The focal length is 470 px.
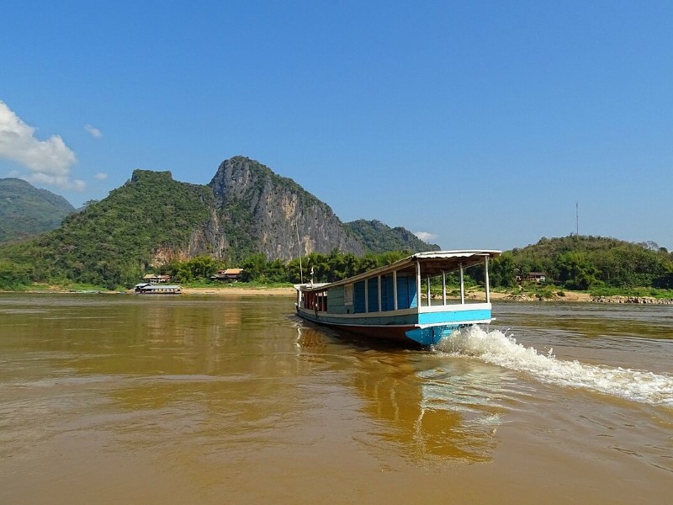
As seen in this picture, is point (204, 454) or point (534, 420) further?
point (534, 420)

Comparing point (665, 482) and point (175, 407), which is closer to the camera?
point (665, 482)

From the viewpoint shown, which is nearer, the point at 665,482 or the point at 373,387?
the point at 665,482

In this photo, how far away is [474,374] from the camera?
11.1m

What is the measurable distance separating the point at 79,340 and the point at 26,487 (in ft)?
48.6

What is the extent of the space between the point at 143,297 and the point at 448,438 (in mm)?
74087

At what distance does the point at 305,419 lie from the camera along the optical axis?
7.49 meters

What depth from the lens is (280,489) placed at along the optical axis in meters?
4.86

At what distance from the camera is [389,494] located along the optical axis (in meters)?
4.65

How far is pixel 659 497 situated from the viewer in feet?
14.8

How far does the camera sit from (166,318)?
30.0 m

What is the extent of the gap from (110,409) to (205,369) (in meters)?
3.92

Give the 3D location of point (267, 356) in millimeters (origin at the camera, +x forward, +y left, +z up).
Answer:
(14433, 2072, -3162)

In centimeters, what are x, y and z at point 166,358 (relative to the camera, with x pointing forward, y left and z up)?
(1392, 494, -308)

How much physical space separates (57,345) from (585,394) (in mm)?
16409

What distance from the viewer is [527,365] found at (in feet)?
39.7

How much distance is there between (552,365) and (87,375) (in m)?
11.3

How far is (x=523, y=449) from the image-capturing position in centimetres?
593

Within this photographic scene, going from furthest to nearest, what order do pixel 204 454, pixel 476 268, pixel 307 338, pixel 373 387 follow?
pixel 476 268 > pixel 307 338 > pixel 373 387 > pixel 204 454

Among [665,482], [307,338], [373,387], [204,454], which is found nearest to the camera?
[665,482]

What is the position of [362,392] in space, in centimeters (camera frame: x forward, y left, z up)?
(949, -52, -282)

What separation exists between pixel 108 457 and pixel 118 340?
44.9 feet

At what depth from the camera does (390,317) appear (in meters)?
16.0
